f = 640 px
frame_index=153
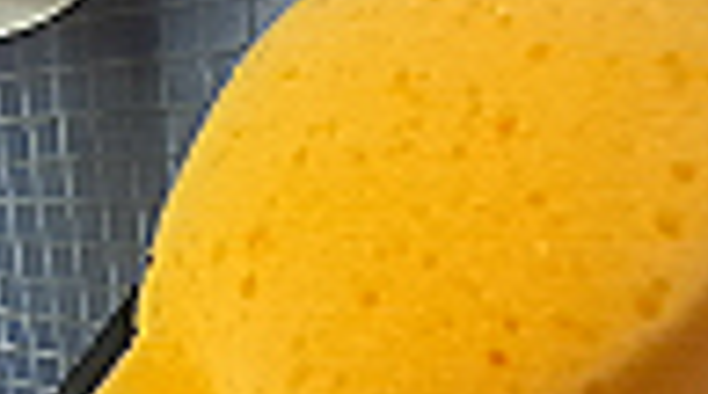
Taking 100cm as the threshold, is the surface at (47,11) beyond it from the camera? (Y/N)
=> N
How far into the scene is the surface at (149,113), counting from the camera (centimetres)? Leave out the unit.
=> 68.0
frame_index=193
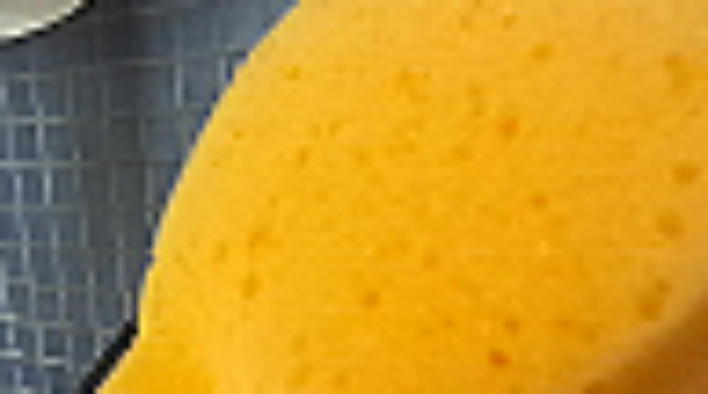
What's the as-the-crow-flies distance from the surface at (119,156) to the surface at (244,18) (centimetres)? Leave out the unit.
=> 21.5
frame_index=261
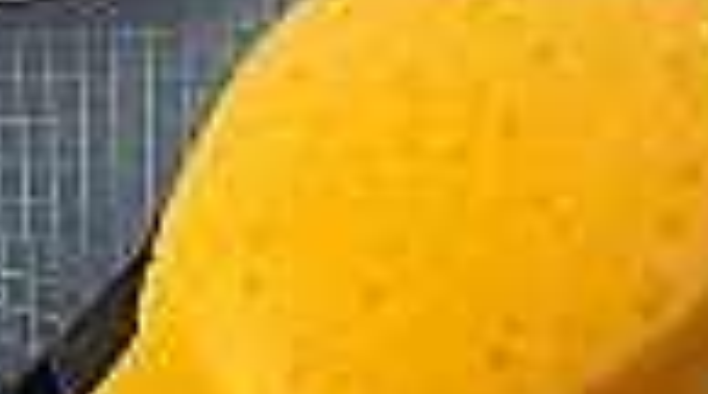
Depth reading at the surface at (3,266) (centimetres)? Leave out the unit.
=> 82.3
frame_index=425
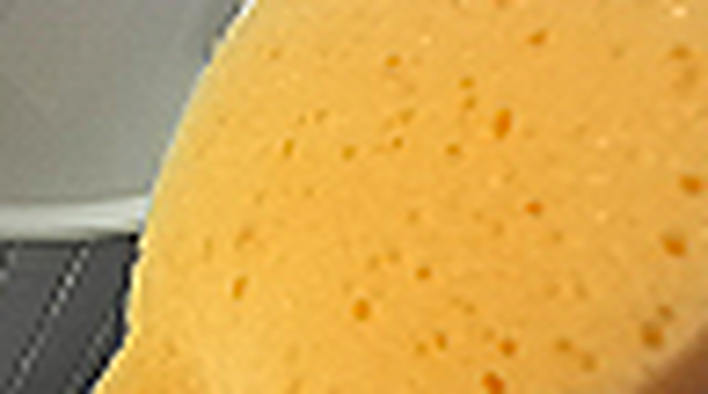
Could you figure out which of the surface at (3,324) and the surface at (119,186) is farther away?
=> surface at (3,324)
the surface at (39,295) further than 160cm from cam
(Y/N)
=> N
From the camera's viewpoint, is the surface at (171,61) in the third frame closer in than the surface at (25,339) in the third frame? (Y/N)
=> Y
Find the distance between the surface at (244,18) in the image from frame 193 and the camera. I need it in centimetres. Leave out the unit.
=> 61.6
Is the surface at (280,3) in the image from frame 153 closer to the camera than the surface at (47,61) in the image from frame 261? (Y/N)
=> Y
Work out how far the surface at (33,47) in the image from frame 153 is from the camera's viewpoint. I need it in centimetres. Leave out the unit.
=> 72.7
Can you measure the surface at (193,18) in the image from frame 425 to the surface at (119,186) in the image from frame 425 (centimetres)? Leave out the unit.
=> 9.9
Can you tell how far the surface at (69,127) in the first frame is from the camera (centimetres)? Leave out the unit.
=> 72.2
